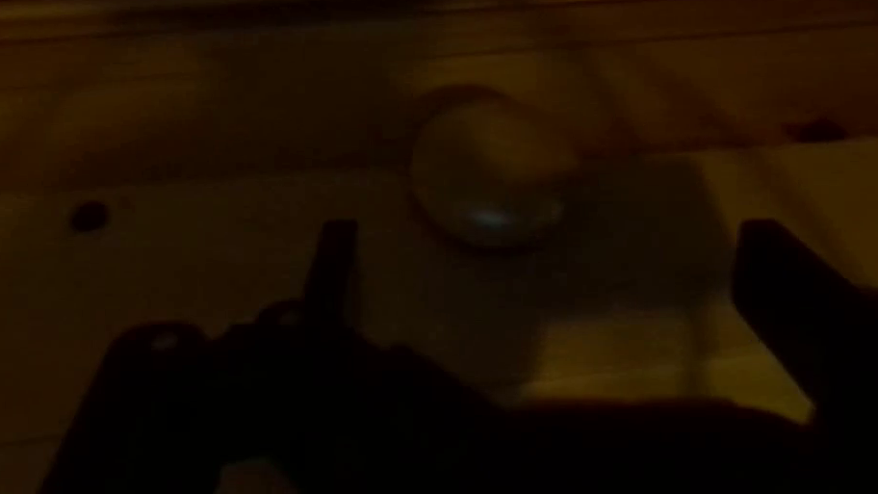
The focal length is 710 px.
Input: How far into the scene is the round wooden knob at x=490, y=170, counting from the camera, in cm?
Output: The round wooden knob at x=490, y=170 sits about 18.8 centimeters away.
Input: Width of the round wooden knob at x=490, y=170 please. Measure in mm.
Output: I'd say 42 millimeters.
